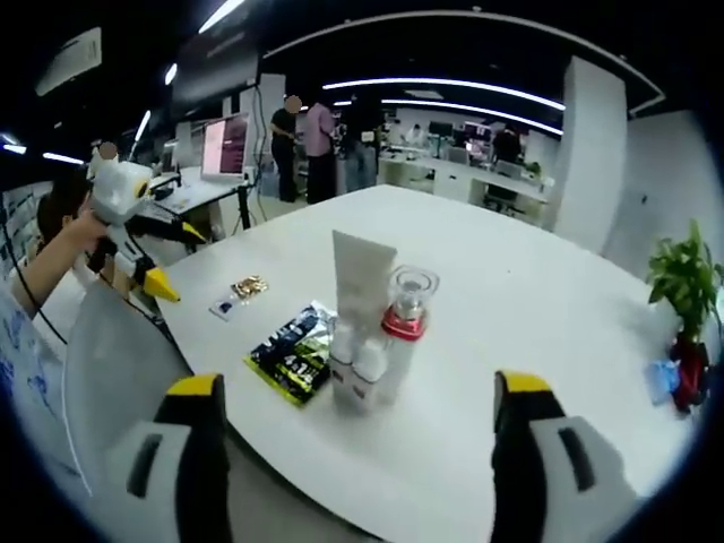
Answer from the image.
Q: What distance is there between the tall white tube seen at (360, 283) and the spot at (407, 86), in centimeters?
A: The vector from the tall white tube seen at (360, 283) to the spot at (407, 86) has a length of 519.4 cm.
Q: Estimate depth: the white table seen at (509, 294). Answer in centimeters.
A: The depth of the white table seen at (509, 294) is 43.3 cm.
Q: Figure out whether the tall white tube seen at (360, 283) or the spot at (373, 239) is nearer the camera.
A: Comparing how far the spot at (373, 239) and the tall white tube seen at (360, 283) are from the camera, the nearer is the tall white tube seen at (360, 283).
Q: Report the depth difference of the spot at (407, 86) with respect to the spot at (354, 405). Answer in centimeters.
A: The depth gap between the spot at (354, 405) and the farther spot at (407, 86) is 345.1 cm.
